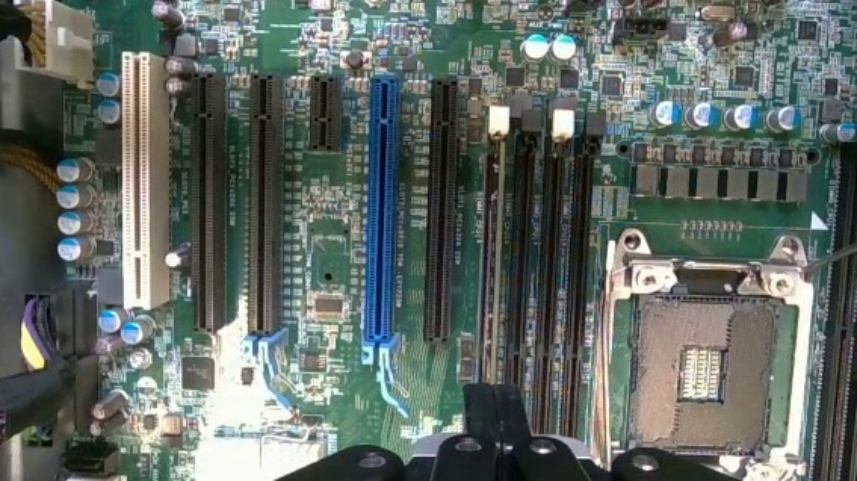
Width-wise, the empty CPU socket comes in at 4.8 centimetres.
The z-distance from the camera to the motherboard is 21.3 centimetres.
